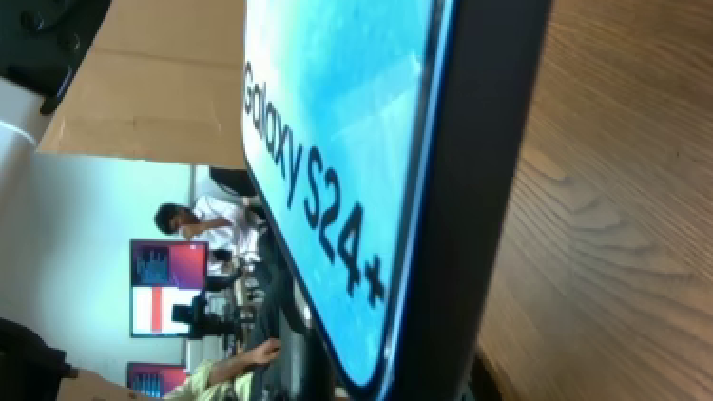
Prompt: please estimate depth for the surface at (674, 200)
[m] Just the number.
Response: 0.364

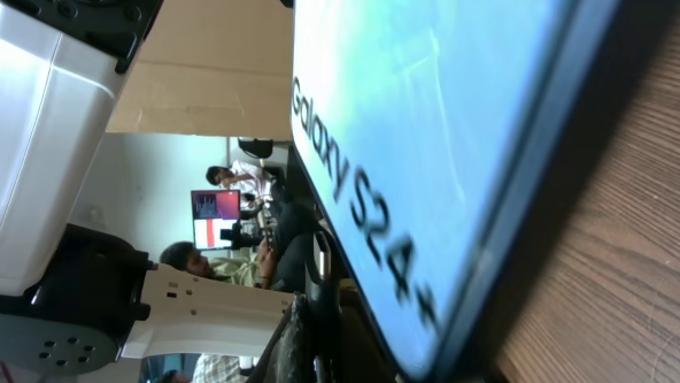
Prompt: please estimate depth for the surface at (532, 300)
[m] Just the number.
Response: 0.349

